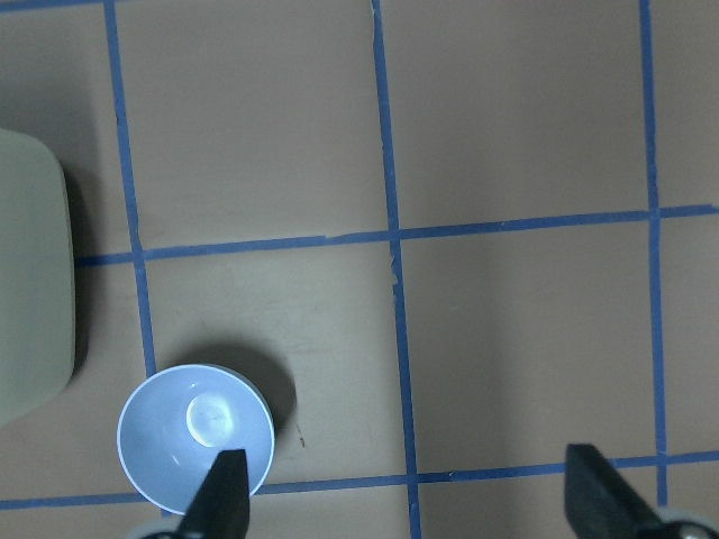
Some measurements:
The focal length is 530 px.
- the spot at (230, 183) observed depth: 48 cm
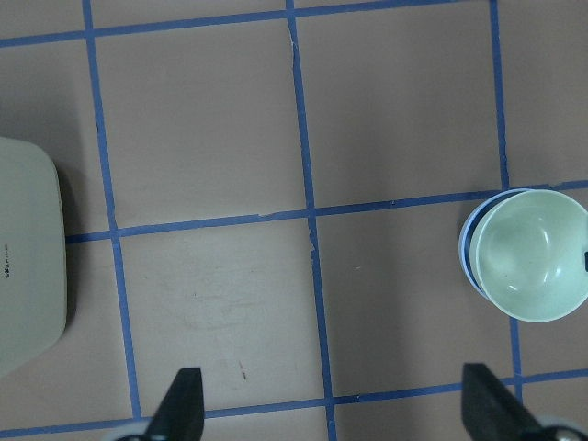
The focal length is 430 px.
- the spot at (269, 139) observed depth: 51 cm
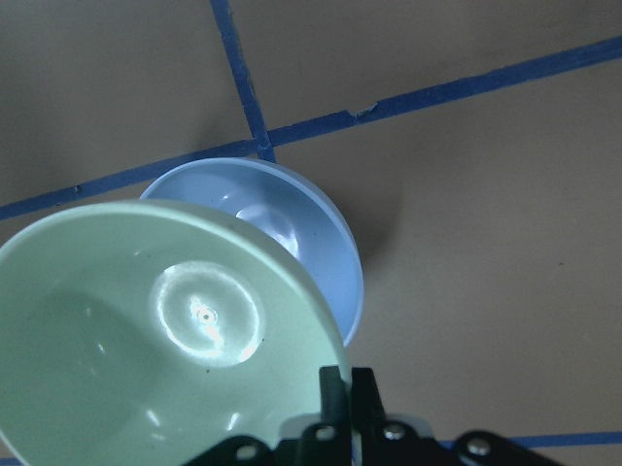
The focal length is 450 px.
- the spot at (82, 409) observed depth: 18 cm
